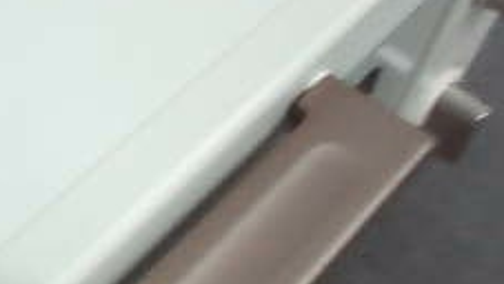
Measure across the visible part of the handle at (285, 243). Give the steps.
True size ≈ 2.3 cm
Endpoints: (229, 193), (320, 274)
Apparent size = √((320 − 229)² + (274 − 193)²) = 122 px
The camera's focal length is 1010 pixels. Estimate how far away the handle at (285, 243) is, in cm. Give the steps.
Distance from the camera = focal length × true size ÷ apparent size = 1010 × 2.3 ÷ 122 = 19.0 cm
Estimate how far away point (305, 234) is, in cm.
19.5
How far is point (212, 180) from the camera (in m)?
0.193
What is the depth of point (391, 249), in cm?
41.6
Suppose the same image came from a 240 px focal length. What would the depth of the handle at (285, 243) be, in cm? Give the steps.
Distance from the camera = focal length × true size ÷ apparent size = 240 × 2.3 ÷ 122 = 4.5 cm
